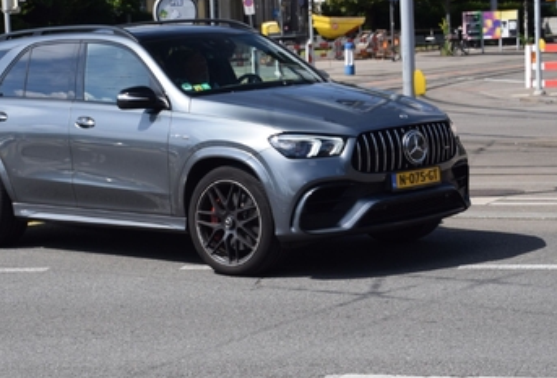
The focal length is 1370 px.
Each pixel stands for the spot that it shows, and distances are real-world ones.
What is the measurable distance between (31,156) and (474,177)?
620 centimetres

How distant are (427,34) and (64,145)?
6717cm

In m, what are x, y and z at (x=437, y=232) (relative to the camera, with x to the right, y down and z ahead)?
(1.25, 0.34, 10.77)

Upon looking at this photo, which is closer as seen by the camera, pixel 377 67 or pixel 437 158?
pixel 437 158

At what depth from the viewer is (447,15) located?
72.3 m

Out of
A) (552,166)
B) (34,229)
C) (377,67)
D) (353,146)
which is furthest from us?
(377,67)

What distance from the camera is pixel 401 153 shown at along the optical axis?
896cm

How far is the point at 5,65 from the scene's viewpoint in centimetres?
1083

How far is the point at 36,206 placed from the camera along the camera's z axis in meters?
10.4

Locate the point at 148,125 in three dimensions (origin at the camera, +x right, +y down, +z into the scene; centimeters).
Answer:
(-91, -44, 949)

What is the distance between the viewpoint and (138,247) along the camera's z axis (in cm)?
1072

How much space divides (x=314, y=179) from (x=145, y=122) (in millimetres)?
1546

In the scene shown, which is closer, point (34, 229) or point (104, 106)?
point (104, 106)

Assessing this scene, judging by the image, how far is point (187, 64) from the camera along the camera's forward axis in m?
9.77

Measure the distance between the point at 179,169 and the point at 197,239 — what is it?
0.49 metres

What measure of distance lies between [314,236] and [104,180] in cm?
187

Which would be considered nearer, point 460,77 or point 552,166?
point 552,166

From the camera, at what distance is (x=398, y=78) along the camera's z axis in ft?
132

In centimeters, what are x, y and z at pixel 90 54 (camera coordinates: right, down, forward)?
(-141, -101, 1019)

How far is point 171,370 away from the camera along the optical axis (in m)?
6.61

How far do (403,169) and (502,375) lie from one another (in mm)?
2934

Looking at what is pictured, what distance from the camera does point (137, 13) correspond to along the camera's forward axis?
251 feet

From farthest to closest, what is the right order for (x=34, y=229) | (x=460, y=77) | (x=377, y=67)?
(x=377, y=67) → (x=460, y=77) → (x=34, y=229)
